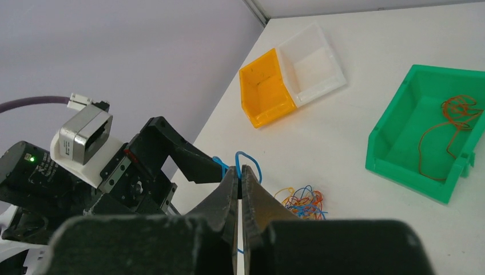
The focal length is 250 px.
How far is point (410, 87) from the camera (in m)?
0.40
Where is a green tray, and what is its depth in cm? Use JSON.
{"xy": [432, 84], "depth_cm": 39.7}
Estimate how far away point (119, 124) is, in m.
0.72
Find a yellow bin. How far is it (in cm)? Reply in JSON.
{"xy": [266, 101], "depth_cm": 68.4}
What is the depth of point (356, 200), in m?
0.44
